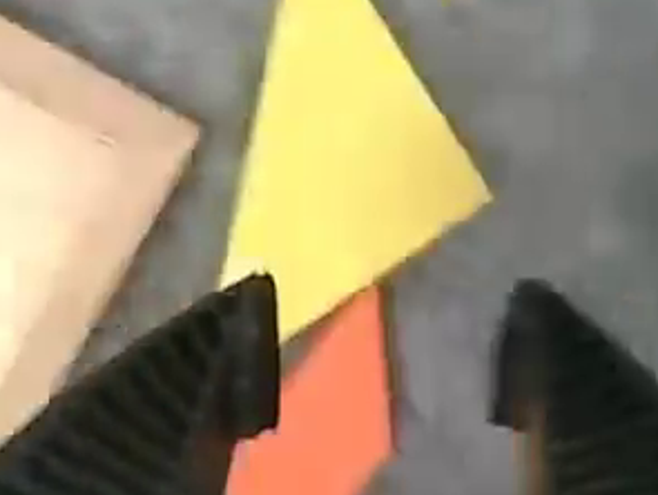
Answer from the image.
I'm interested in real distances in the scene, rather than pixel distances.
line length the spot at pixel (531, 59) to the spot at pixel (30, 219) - 10.7 cm
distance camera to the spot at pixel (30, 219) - 19.8 cm
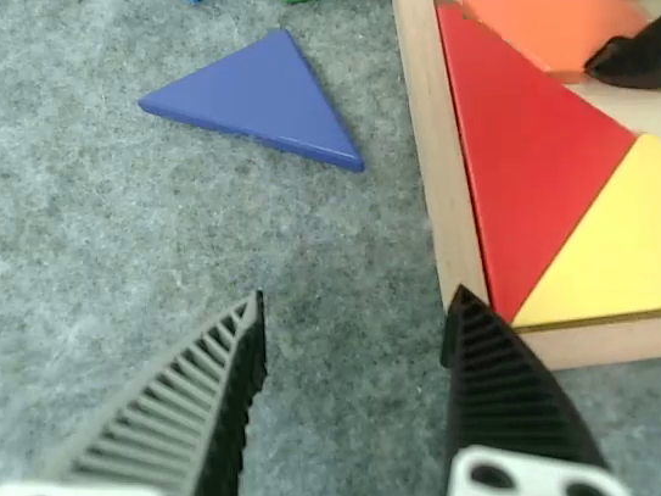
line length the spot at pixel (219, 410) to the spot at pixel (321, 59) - 8.9 cm
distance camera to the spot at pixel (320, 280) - 12.1 cm
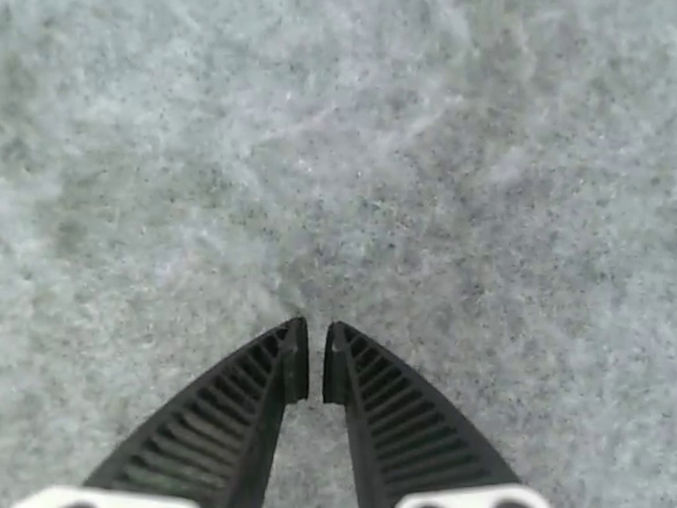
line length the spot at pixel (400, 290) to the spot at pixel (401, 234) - 1.5 cm
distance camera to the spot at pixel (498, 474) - 8.4 cm
